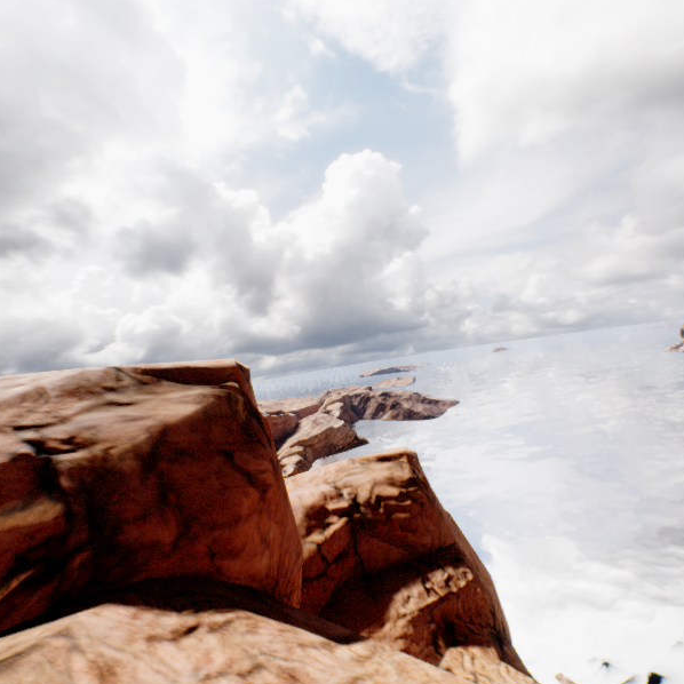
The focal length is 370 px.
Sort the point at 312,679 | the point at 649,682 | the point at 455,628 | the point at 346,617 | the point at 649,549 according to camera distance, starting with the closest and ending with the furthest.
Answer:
the point at 312,679
the point at 346,617
the point at 455,628
the point at 649,682
the point at 649,549

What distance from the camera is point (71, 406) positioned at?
7.48 meters

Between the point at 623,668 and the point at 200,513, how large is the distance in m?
39.4

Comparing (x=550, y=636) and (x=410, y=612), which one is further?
(x=550, y=636)

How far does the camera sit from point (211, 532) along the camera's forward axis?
6724 millimetres

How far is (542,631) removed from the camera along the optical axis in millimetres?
32554

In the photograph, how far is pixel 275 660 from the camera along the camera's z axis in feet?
16.1

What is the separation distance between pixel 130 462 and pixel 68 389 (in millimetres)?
2703

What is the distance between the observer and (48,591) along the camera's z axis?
185 inches

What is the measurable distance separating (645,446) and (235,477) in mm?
87675

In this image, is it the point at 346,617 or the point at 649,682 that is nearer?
the point at 346,617

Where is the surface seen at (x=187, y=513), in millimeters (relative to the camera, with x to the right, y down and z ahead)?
(-2789, 3101, 6577)

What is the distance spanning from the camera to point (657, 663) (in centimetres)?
2807

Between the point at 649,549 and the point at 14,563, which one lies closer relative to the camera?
the point at 14,563

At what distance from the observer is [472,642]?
17130mm

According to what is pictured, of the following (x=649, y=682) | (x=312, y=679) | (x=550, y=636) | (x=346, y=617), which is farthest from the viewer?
(x=550, y=636)

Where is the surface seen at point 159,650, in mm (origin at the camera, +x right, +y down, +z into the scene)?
(-2204, 3738, 4405)

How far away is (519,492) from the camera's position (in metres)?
59.4

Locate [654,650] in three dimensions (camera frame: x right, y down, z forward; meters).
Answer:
(25.22, 24.97, 29.19)

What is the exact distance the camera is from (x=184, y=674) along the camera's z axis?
421 centimetres

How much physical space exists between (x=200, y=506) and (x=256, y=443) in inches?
86.5

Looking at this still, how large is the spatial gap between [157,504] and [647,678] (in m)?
40.2

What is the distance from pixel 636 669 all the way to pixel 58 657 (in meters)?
41.6
